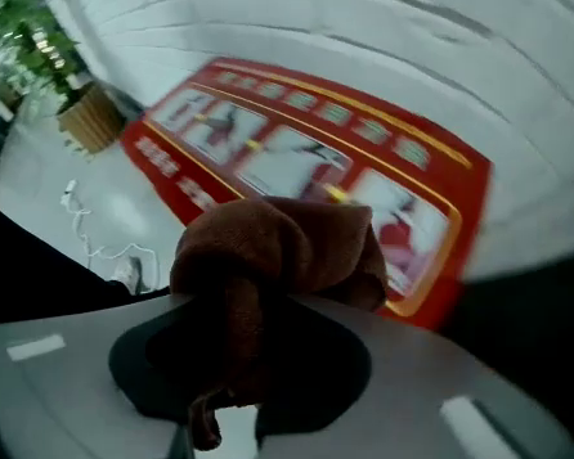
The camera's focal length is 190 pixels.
Is there a bunched brown cloth in this image?
yes

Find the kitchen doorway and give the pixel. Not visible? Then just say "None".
None

